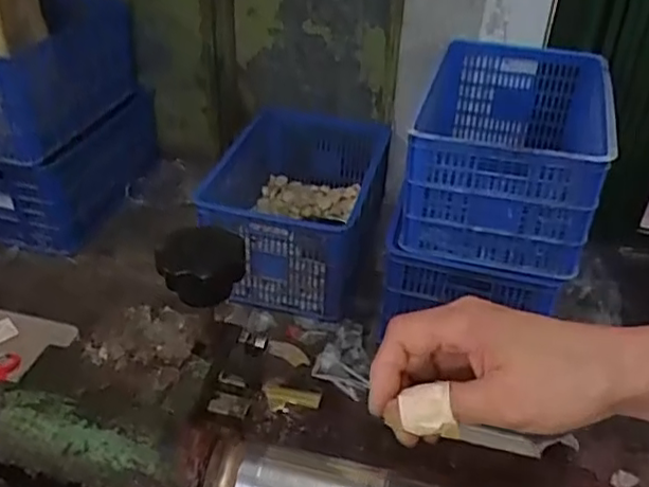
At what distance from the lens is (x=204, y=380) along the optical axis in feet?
1.119

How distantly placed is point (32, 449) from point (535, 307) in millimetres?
1347

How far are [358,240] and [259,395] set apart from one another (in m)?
1.224

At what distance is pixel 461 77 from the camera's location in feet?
5.830

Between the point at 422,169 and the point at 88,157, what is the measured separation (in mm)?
1076

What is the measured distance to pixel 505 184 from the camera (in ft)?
4.358

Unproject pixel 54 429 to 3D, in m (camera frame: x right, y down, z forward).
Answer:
(-0.123, 0.085, 0.299)

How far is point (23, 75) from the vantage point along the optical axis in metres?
1.705

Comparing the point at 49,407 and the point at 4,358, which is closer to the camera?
the point at 49,407

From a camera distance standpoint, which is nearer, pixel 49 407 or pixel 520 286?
pixel 49 407

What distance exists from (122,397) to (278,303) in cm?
135.9

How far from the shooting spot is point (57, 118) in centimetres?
183.8

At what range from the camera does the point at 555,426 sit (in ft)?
0.934

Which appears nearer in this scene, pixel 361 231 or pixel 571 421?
pixel 571 421

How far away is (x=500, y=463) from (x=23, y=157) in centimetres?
166.3

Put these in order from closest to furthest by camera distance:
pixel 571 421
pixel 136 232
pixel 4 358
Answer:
pixel 571 421
pixel 4 358
pixel 136 232

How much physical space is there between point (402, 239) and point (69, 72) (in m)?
1.108

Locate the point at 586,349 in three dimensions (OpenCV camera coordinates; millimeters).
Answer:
(114, 46, 286)

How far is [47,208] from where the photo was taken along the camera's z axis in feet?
5.950

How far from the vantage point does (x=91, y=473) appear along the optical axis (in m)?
0.297

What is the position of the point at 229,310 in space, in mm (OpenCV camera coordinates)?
(-249, 175, 1717)

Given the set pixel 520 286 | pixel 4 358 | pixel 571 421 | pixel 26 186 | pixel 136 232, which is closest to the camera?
pixel 571 421

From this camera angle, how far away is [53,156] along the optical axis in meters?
1.813
